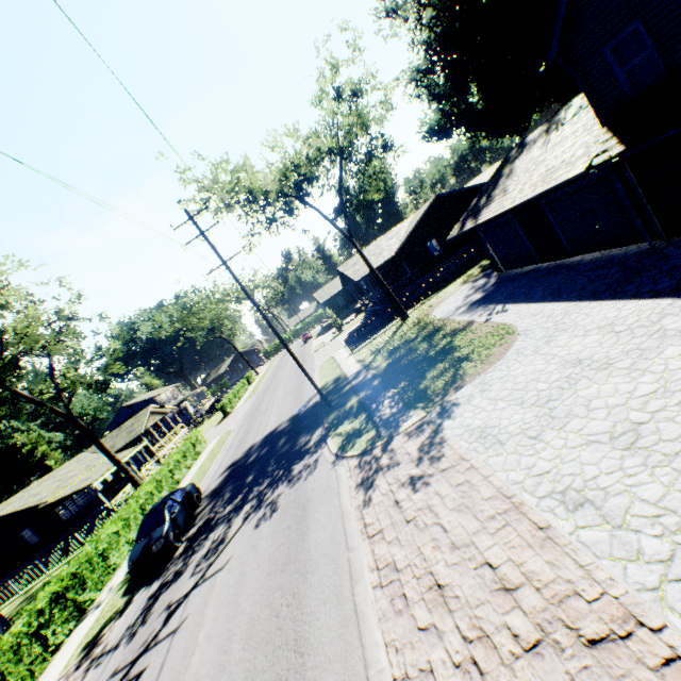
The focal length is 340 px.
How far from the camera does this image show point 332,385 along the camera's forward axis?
21.8 meters

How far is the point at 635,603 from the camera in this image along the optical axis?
3.95 metres

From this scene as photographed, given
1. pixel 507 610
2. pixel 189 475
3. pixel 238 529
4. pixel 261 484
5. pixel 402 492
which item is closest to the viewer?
pixel 507 610

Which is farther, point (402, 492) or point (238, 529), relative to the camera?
point (238, 529)

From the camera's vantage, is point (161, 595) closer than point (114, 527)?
Yes

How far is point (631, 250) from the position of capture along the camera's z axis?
12172 millimetres

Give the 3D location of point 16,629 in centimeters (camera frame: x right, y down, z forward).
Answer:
(-1127, 1005, 1184)

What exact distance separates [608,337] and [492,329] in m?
5.24

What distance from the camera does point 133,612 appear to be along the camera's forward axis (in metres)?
11.6

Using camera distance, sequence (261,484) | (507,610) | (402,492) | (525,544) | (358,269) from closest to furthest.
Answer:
(507,610)
(525,544)
(402,492)
(261,484)
(358,269)

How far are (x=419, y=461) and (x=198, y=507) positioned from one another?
525 inches

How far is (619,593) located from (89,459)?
167ft

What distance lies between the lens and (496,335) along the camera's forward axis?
12.9m

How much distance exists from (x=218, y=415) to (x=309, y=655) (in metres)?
46.7

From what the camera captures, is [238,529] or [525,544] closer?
[525,544]

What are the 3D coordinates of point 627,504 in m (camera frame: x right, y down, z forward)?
(4.16, 2.38, 4.93)

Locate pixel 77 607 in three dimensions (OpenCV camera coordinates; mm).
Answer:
(-11191, 11326, 14469)

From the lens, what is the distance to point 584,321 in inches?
392

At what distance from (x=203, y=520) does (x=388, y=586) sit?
12.0 metres

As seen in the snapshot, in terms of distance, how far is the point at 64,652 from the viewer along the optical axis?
12.0 metres

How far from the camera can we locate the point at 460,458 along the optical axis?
8.09 meters

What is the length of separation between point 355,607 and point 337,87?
2664cm

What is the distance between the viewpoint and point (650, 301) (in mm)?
8844
